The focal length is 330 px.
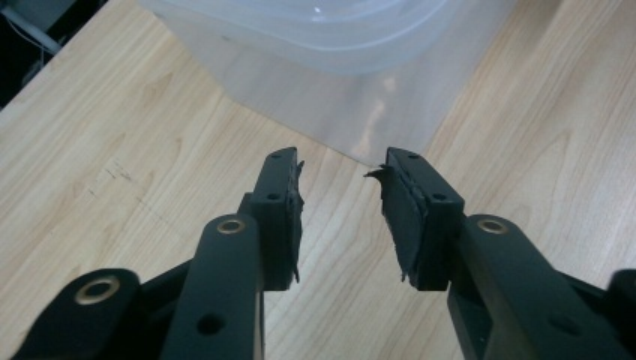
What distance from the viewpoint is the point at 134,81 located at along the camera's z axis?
30.3 cm

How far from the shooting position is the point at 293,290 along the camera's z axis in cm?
18.3

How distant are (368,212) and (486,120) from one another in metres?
0.088

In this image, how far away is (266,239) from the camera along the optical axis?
3.21 inches

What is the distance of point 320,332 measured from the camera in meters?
0.170

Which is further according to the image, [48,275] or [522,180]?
[48,275]

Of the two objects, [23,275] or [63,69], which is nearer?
[23,275]

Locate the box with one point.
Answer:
(330, 45)

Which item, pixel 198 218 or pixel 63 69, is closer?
pixel 198 218

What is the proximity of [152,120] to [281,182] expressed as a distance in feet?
0.759

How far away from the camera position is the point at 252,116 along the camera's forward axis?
0.243 m

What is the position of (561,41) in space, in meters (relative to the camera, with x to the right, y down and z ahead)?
(0.148, -0.085, 0.196)

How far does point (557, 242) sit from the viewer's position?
0.156 metres

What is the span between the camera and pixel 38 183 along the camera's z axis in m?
0.283

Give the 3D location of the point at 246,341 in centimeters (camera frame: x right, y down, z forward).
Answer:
(-1.0, 2.3, 4.7)

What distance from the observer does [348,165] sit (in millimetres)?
204

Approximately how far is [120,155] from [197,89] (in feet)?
0.273
